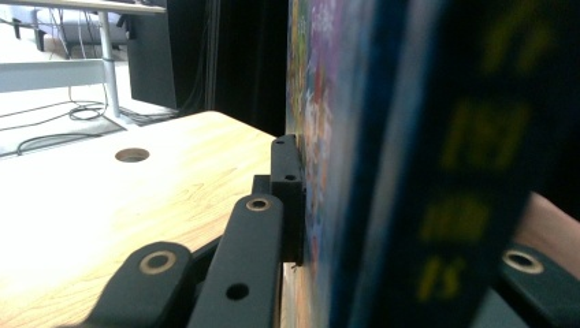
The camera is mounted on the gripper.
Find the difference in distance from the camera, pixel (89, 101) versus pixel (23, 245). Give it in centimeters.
About 184.9 cm further away.

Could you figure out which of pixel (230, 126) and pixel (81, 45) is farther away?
Pixel (81, 45) is deeper.

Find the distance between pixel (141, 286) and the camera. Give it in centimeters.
Roughly 5.6 cm from the viewpoint.

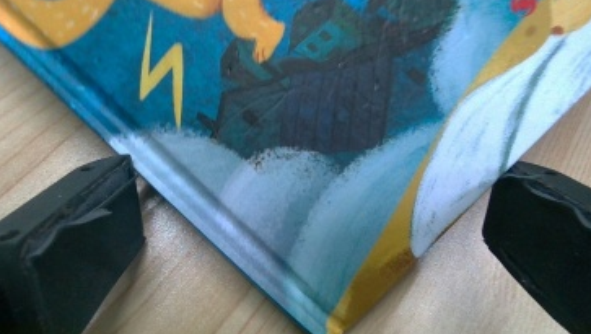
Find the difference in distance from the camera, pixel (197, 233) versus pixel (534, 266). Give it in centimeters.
About 2.4 cm further away.

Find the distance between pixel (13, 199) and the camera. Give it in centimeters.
Roughly 9.1 cm from the viewpoint.

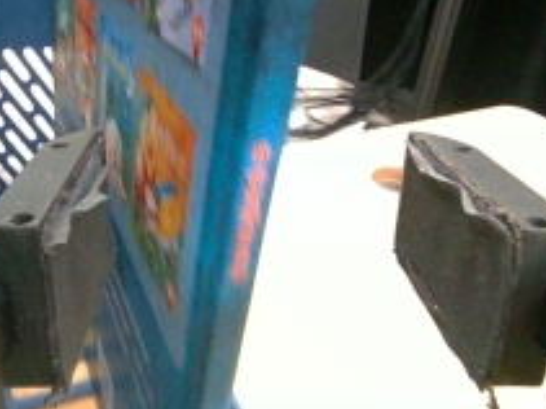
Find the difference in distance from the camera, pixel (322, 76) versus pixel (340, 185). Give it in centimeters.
About 164.8 cm further away.

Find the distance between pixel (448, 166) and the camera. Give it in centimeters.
Roughly 10.0 cm from the viewpoint.

